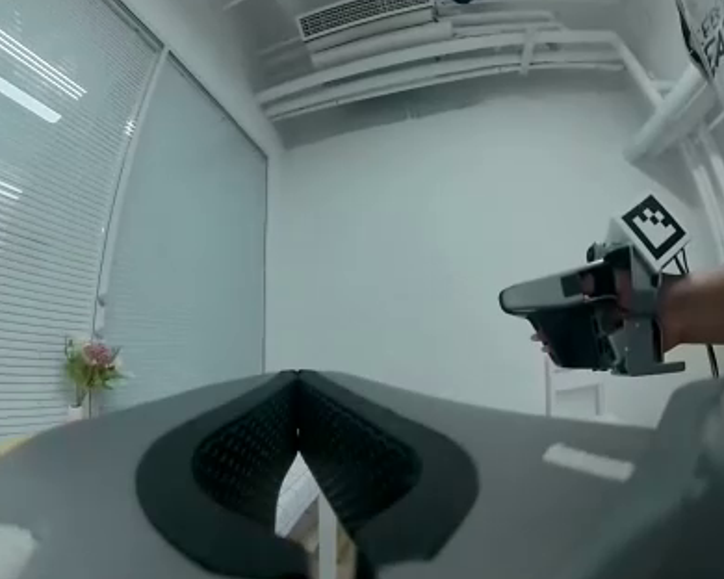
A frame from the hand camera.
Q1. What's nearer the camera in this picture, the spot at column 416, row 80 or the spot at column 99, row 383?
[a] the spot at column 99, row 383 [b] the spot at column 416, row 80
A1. [a]

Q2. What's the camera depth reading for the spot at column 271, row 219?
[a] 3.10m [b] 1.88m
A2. [b]

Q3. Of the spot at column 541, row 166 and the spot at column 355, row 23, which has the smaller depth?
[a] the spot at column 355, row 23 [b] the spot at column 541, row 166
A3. [a]

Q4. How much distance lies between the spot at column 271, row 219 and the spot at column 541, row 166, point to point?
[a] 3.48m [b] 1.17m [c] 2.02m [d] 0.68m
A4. [c]

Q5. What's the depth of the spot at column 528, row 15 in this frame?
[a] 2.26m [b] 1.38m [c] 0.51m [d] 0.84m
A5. [b]

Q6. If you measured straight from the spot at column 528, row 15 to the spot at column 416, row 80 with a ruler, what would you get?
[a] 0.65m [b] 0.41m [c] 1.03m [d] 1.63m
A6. [c]

